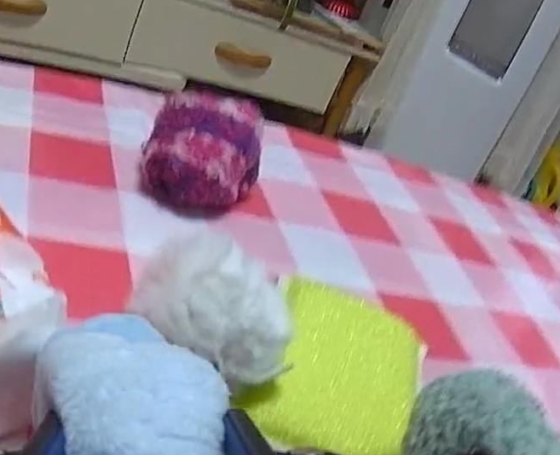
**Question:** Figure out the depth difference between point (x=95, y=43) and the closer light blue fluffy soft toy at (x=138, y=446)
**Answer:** 116.0 centimeters

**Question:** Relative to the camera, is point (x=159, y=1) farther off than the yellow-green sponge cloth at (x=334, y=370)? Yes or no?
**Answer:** yes

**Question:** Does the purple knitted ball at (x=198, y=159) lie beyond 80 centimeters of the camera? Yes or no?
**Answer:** no

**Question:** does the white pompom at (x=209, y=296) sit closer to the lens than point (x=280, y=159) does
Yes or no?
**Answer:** yes

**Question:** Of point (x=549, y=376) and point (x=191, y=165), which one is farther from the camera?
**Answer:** point (x=549, y=376)

